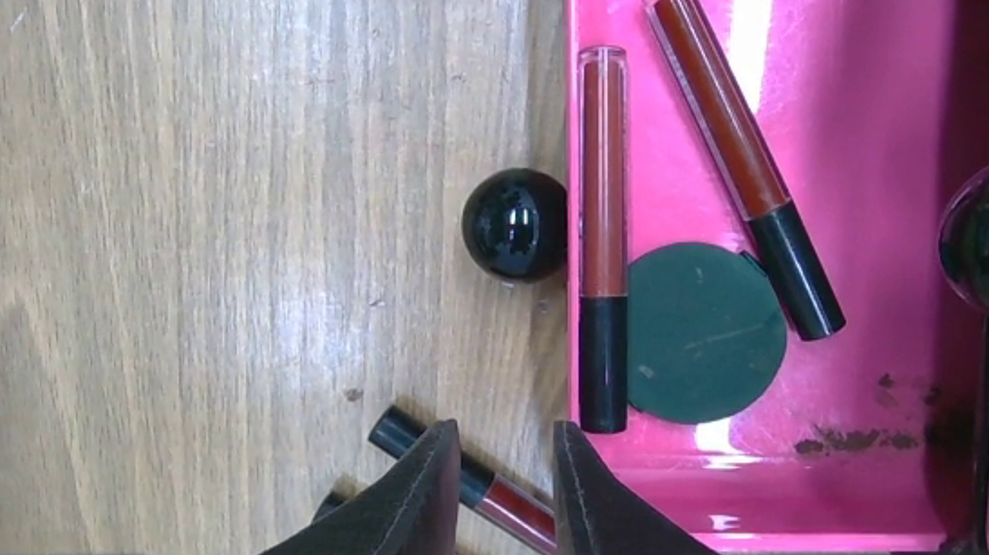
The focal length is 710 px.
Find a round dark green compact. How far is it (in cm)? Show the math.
Position in the image: (706, 322)
Opposite edges: (706, 244), (706, 420)
Apparent size = 420 - 244 = 176 px
True size ≈ 5.0 cm
Depth = focal length · true size / apparent size = 710 · 5.0 / 176 = 20.2 cm
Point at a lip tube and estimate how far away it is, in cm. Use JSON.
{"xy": [727, 123], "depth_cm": 18.7}
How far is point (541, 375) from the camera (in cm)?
22.0
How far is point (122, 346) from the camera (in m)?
0.214
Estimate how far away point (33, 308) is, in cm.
21.1
